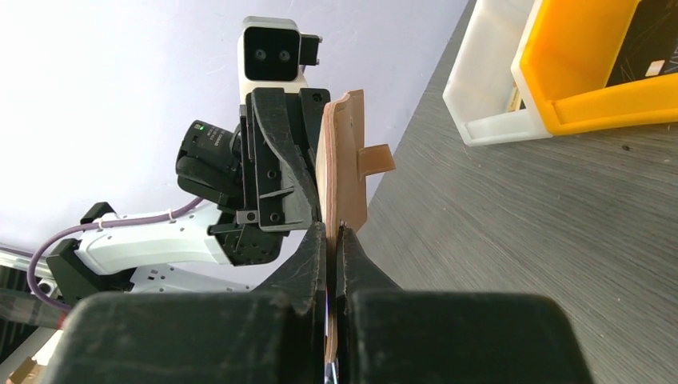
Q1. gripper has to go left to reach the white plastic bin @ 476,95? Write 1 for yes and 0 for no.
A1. 0

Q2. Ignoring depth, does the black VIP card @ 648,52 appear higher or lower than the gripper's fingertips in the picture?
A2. Higher.

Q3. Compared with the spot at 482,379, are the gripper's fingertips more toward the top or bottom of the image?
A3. Top.

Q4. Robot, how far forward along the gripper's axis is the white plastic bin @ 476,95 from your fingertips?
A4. Roughly 24.8cm.

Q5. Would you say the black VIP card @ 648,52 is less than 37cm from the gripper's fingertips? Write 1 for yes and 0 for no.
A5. 1

